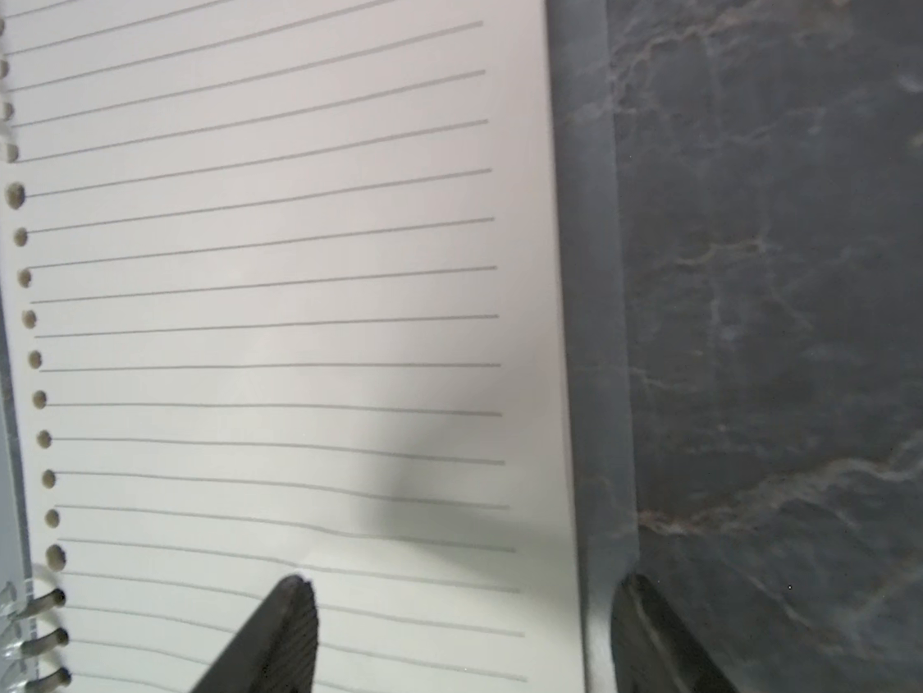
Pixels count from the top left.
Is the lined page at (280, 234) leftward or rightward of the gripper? left
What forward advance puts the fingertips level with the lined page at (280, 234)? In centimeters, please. 4.6
